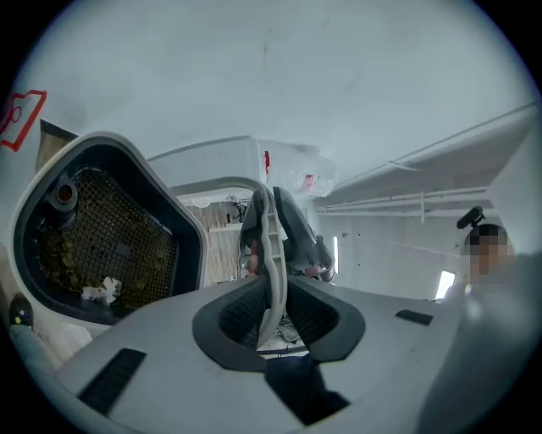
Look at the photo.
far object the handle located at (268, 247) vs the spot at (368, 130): the spot at (368, 130)
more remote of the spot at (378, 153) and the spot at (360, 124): the spot at (378, 153)
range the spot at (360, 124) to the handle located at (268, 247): 75.8 centimeters
